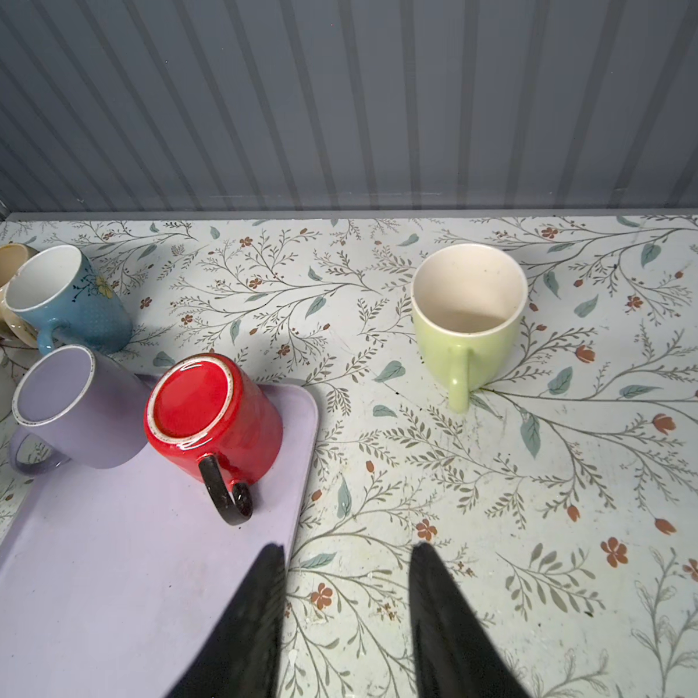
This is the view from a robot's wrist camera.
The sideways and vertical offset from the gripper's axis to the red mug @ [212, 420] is 0.097 m left and 0.090 m down.
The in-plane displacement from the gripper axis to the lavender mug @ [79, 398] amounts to 0.215 m left and 0.095 m down.
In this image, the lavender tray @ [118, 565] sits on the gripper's left.
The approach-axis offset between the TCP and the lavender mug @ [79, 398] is 0.205 m.
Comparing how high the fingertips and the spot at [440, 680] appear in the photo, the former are higher.
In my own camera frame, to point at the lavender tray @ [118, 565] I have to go down.
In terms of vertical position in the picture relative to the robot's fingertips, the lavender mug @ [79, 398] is further up.
